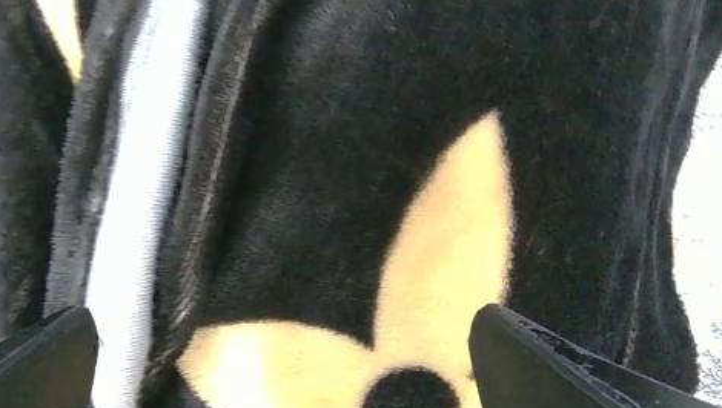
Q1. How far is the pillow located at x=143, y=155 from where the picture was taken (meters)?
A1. Approx. 0.204 m.

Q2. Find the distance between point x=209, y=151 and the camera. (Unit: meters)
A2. Approx. 0.199 m.

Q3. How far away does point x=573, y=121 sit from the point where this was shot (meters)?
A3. Approx. 0.204 m.

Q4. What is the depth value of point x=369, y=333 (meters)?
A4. Approx. 0.211 m.

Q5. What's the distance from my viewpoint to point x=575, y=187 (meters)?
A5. Approx. 0.206 m.

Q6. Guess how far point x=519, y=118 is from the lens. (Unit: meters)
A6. Approx. 0.201 m.

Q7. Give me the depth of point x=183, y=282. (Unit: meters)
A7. Approx. 0.204 m.

